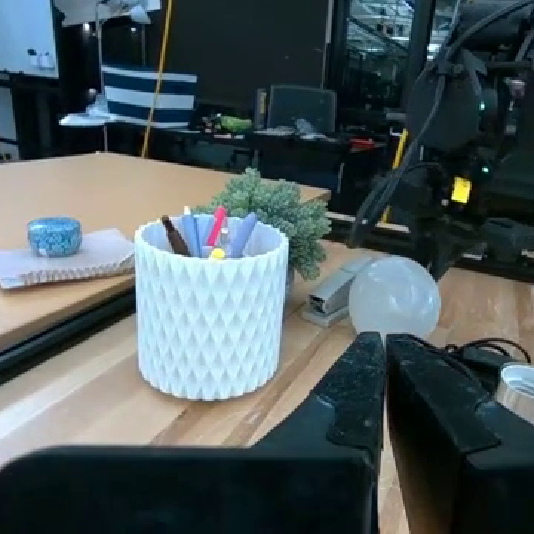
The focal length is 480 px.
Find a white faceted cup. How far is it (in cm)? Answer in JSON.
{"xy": [209, 301], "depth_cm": 33.7}
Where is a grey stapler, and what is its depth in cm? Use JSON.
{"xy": [325, 310], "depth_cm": 51.2}
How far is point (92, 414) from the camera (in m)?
0.351
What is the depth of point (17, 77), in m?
3.584
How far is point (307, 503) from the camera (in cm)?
3.5
